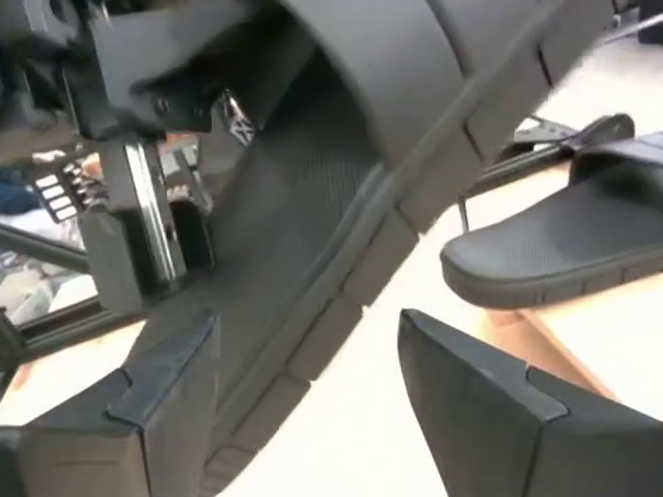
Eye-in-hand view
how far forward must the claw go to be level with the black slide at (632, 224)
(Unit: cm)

~19.9 centimeters

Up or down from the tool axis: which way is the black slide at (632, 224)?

Down

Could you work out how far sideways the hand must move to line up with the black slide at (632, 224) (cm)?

Right: 23.3 centimeters

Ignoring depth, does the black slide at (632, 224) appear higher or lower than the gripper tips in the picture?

Higher

